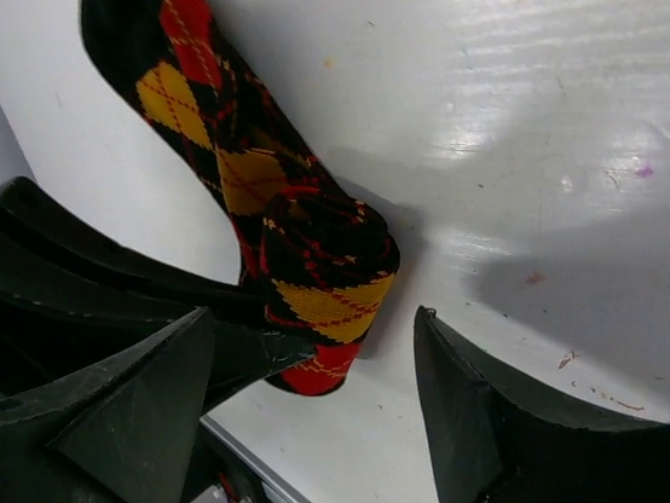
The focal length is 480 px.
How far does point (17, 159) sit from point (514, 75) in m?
0.640

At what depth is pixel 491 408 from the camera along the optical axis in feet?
0.252

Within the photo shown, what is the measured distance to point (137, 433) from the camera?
0.299 feet

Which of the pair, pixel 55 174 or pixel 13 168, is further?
pixel 13 168

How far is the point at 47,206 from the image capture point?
0.167 m

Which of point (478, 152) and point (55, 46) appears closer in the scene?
point (478, 152)

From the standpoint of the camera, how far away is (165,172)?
0.287 metres

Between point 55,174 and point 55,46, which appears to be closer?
point 55,46

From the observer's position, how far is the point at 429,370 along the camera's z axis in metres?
0.123

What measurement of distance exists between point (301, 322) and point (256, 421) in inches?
9.34

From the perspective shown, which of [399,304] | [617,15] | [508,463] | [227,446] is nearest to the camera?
[508,463]

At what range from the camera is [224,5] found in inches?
7.10

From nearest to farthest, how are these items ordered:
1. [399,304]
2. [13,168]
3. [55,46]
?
[399,304]
[55,46]
[13,168]

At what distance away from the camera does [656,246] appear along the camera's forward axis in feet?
0.358

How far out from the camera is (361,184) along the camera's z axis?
0.557 feet

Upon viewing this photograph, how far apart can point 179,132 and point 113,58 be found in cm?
4.3

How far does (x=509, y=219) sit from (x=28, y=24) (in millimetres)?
382

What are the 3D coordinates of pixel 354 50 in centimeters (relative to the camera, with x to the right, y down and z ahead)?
(0.6, -6.1, 14.6)

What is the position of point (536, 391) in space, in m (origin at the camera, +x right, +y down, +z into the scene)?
(0.036, 0.025, 0.084)

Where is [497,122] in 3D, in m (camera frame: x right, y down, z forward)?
(0.042, -0.033, 0.124)

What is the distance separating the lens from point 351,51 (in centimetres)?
14.8

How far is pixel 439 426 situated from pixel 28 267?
132 mm

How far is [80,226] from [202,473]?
386 mm
